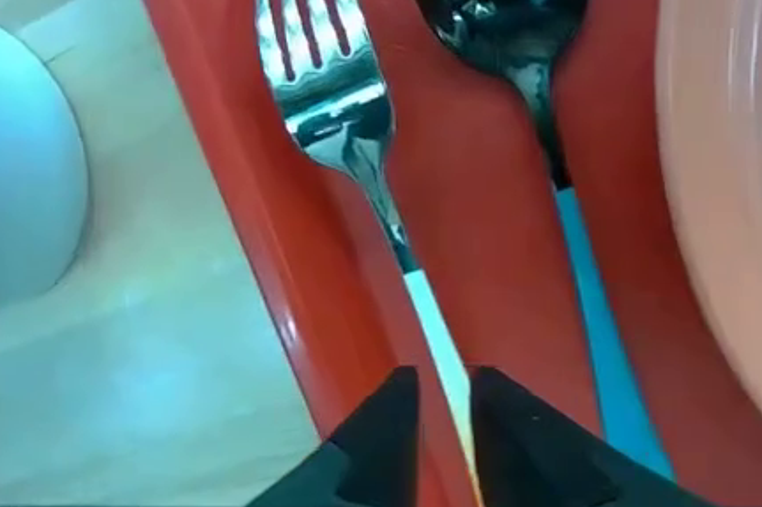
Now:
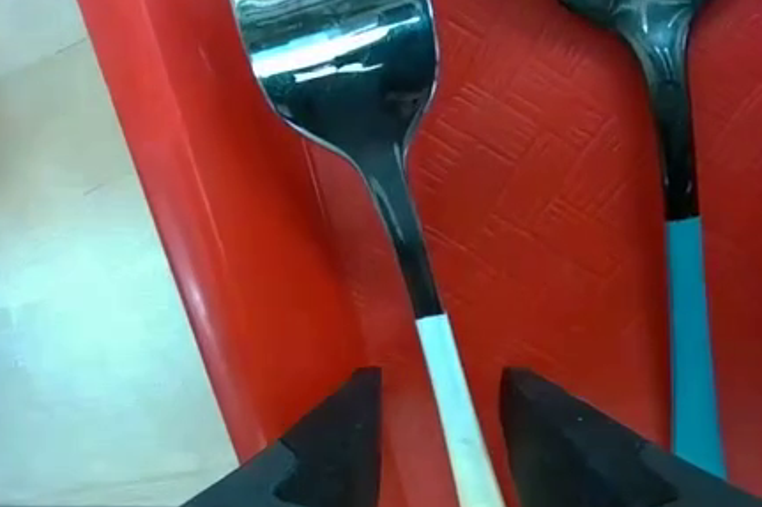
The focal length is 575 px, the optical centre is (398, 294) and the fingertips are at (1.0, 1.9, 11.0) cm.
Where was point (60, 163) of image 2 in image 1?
[161, 202]
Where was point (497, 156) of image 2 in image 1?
[441, 172]
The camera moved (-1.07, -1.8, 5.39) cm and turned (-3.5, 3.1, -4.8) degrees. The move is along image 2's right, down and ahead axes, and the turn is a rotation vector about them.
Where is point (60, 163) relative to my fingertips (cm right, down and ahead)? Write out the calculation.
Match in image 1: (161, 202)
Lens distortion: small
With the camera's turn undone = (161, 202) rotated by (3.5, -3.1, 4.8) degrees = (131, 141)
Disparity in x = 131 − 60 = 71 px
Pixels from centre = 131 − 398 = -267 px
Depth = (focal length × move right − pixels from centre × move ahead) / disparity = (575 × (-1.07) − (-267) × 5.39) / 71 = (-615.25 − (-1439.13)) / 71 = 823.88 / 71 = 11.6 cm
Right of the camera = (x − centre x) × depth / focal length = (60 − 398) × 11.6 / 575 = -6.8 cm
Down from the camera = (y − centre y) × depth / focal length = (163 − 294) × 11.6 / 575 = -2.6 cm
From the fingertips = (right, down, depth) − fingertips = (-6.8, -2.6, 11.6) − (1.0, 1.9, 11.0) = (-7.8, -4.5, 0.6) cm
Is that point where the fingertips would close? no
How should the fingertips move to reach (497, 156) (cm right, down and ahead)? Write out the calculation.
Match in image 1: (441, 172)
Lens distortion: small
With the camera's turn undone = (441, 172) rotated by (3.5, -3.1, 4.8) degrees = (422, 138)
Disparity in x = 422 − 497 = -75 px
Pixels from centre = 422 − 398 = 24 px
Depth = (focal length × move right − pixels from centre × move ahead) / disparity = (575 × (-1.07) − 24 × 5.39) / (-75) = (-615.25 − 129.36) / (-75) = -744.61 / (-75) = 9.9 cm
Right of the camera = (x − centre x) × depth / focal length = (497 − 398) × 9.9 / 575 = 1.7 cm
Down from the camera = (y − centre y) × depth / focal length = (156 − 294) × 9.9 / 575 = -2.4 cm
From the fingertips = (right, down, depth) − fingertips = (1.7, -2.4, 9.9) − (1.0, 1.9, 11.0) = (0.7, -4.3, -1.1) cm
Is that point where the fingertips would close? no
